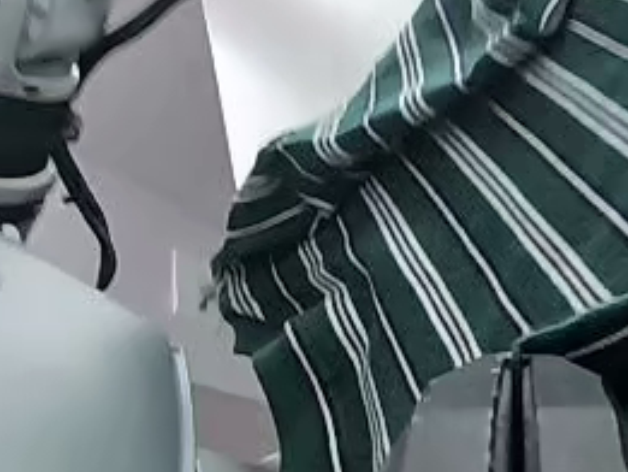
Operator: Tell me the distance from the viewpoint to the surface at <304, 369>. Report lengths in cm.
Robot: 27.0 cm
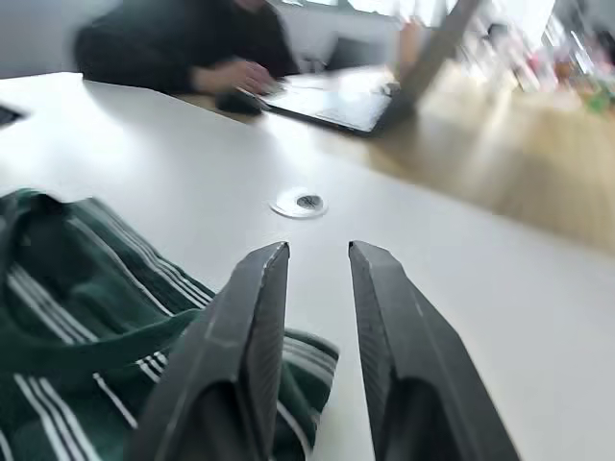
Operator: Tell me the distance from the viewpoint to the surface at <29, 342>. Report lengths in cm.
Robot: 15.0 cm
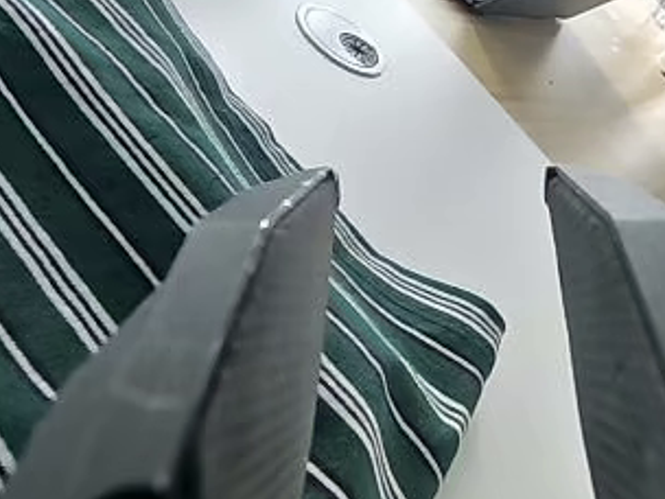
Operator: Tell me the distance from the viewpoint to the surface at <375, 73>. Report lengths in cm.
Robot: 38.0 cm
